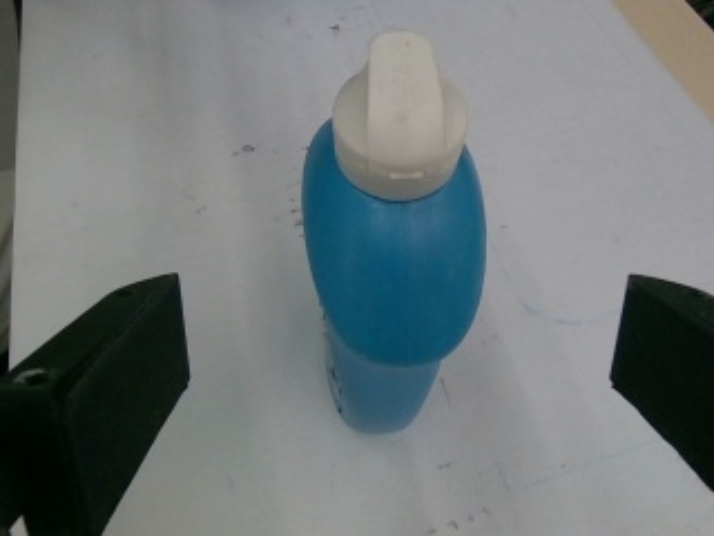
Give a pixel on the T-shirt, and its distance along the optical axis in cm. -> Can't see any T-shirt
distance from camera to the blue bottle? No need to be exact. -> 12 cm
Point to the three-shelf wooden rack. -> No three-shelf wooden rack in view
